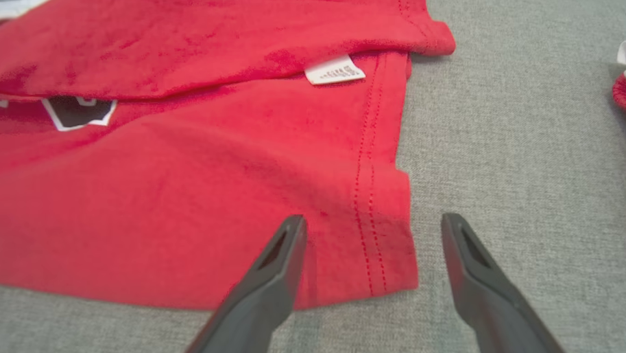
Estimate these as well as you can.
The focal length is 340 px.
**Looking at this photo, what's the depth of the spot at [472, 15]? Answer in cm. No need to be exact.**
22

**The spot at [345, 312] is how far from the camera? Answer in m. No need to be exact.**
0.13

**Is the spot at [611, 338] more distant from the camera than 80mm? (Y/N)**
Y.

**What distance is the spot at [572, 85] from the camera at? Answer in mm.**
179

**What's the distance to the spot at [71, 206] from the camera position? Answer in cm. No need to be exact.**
15

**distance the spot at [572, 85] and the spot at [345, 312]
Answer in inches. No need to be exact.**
7

